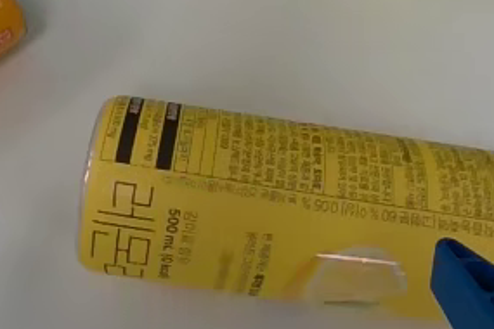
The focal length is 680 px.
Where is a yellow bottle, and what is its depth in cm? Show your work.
Pixel: (325, 206)
Opposite edges: (332, 303), (358, 132)
Span in the image = √((358 - 332)² + (303 - 132)²) = 173 px
Actual span ≈ 5.8 cm
Depth = focal length × actual span / span in the image = 680 × 5.8 / 173 = 22.8 cm
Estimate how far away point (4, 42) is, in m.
0.278
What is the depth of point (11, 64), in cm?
30.3
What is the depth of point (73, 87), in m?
0.300
